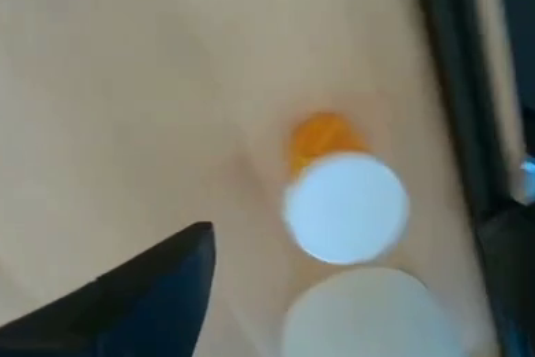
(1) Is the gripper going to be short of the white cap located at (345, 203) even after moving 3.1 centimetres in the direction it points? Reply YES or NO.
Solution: YES
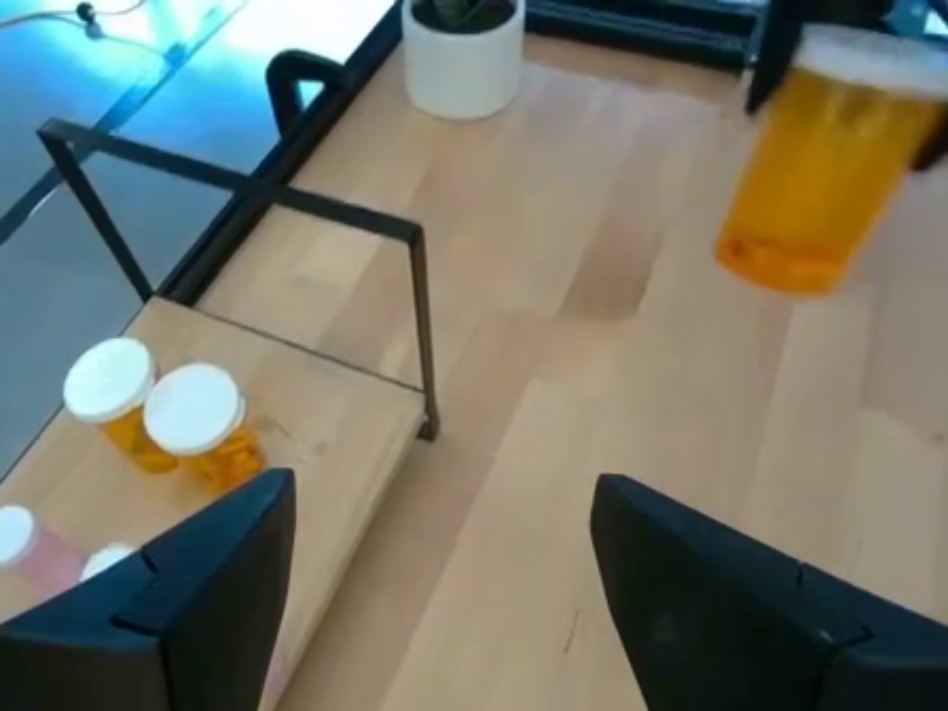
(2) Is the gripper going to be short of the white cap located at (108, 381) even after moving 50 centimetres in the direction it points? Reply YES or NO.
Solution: NO
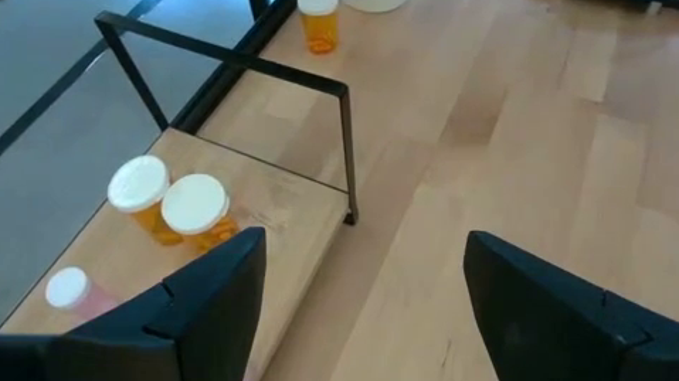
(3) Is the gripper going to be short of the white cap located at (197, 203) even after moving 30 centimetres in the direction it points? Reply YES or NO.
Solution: NO
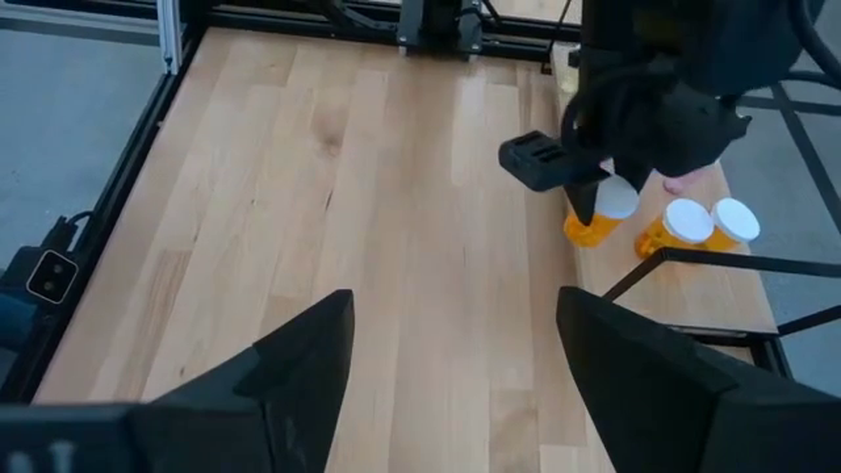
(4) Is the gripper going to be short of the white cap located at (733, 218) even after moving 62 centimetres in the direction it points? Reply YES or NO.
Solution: NO
